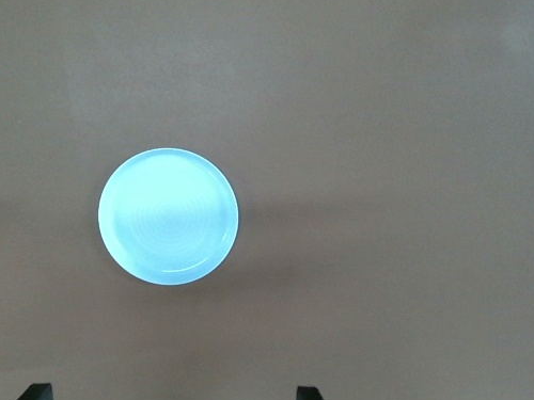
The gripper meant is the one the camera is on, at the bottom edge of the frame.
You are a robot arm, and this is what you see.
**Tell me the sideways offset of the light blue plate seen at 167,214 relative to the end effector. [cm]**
3.9 centimetres left.

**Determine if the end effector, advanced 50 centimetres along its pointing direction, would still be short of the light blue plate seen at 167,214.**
No.

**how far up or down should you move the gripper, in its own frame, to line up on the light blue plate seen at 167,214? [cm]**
5.5 centimetres up.

